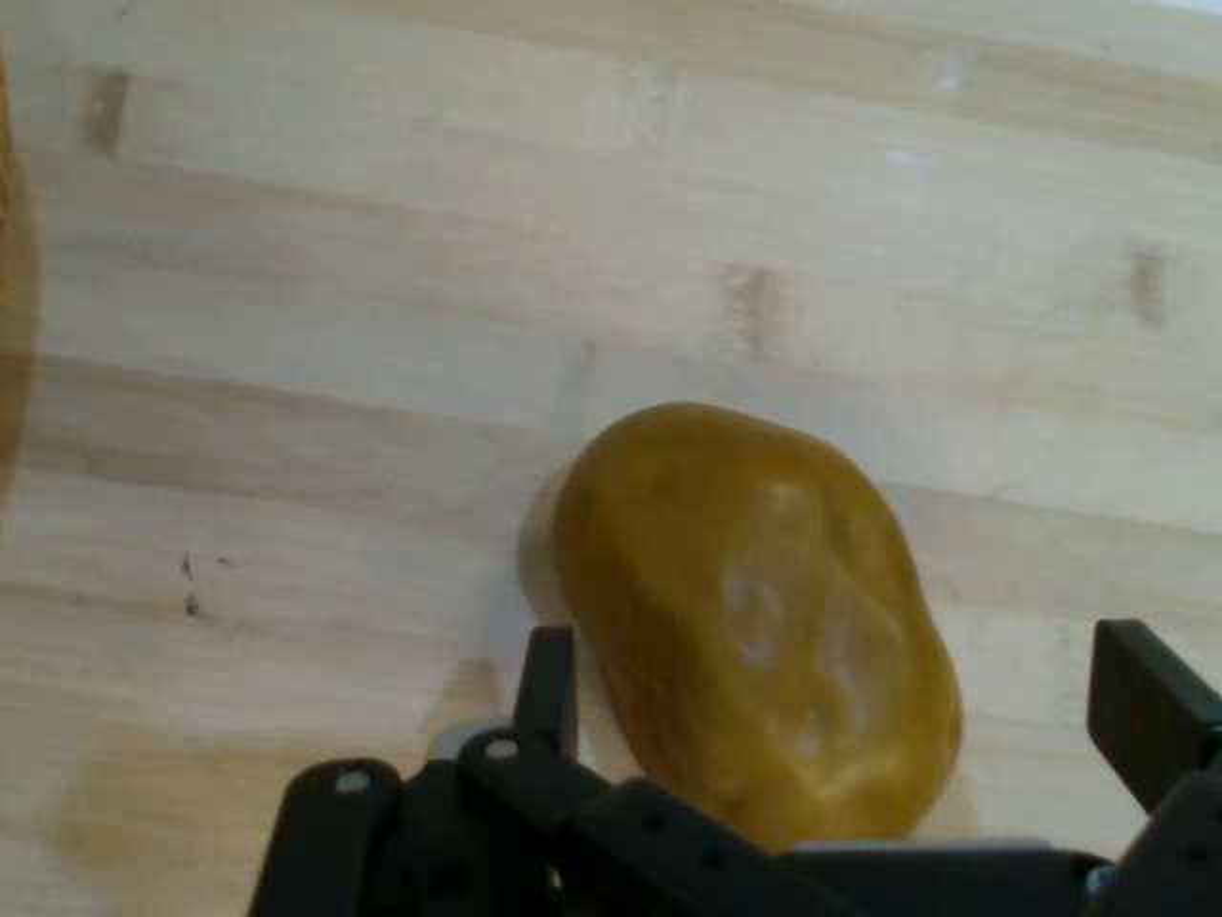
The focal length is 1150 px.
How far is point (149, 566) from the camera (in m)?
0.234
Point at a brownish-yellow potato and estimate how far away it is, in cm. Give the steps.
Location: (736, 568)
Endpoints: (609, 693), (912, 561)
Size in pixels = √((912 − 609)² + (693 − 561)²) = 331 px
Real size ≈ 6.1 cm
Depth = focal length × real size / size in pixels = 1150 × 6.1 / 331 = 21.2 cm
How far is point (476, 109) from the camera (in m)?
0.272
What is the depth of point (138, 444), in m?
0.240
